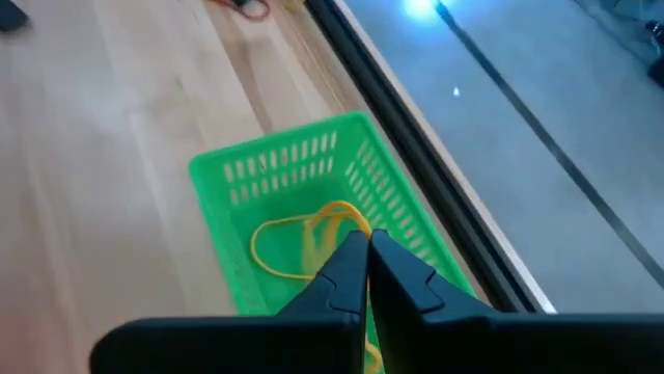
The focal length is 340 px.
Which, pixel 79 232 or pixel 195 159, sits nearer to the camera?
pixel 195 159

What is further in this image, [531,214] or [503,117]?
[503,117]

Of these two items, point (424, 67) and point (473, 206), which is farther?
point (424, 67)

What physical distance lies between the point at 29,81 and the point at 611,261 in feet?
5.821

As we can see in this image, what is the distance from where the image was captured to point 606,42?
209.6 centimetres

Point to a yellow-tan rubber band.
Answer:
(301,241)

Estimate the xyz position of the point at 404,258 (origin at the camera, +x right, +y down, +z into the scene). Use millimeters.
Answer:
(16, 17, 82)

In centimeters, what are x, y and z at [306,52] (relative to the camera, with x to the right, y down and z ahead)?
(-2.9, -12.5, 31.3)

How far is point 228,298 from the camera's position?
20.6cm

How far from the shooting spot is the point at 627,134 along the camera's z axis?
5.679 feet

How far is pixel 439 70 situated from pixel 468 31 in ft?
1.333

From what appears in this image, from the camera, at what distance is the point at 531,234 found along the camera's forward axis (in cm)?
133.7

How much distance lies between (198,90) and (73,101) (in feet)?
0.286

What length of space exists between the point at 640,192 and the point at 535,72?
776 mm

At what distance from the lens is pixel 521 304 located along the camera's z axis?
8.98 inches

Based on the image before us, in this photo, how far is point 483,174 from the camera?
1428 millimetres

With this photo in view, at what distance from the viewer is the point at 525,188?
1436 millimetres

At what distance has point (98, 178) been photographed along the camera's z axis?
22.3 cm
